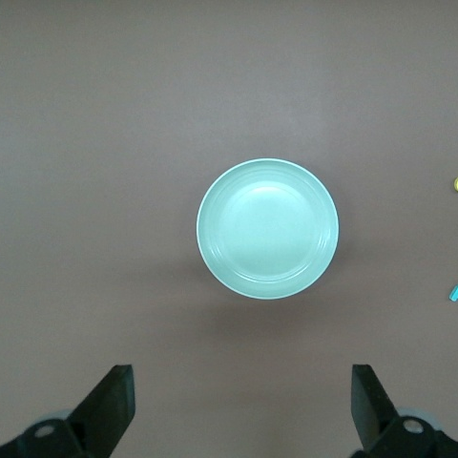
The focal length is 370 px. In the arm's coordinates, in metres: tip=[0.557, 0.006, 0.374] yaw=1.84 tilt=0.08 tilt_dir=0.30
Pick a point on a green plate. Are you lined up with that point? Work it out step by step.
Green plate: pixel (266, 230)
Where the gripper would land: (259, 233)
Offset right in the image ≈ 0.010 m
Offset up in the image ≈ 0.003 m
Image right, in the arm's axes = (cos(yaw), sin(yaw)) = (cos(1.84), sin(1.84)) = (-0.266, 0.964)
Image up, in the arm's axes = (-sin(yaw), cos(yaw)) = (-0.964, -0.266)
Move = offset right × image right + offset up × image up = 0.010 × (-0.266, 0.964) + 0.003 × (-0.964, -0.266) = (-0.006, 0.009) m
Target = tip + move = (0.557, 0.006) + (-0.006, 0.009) = (0.551, 0.015) m
Length of the move = √((-0.006)² + 0.009²) = 0.011 m
Lined up (within 0.02 m)? 0.011 < 0.02, so yes
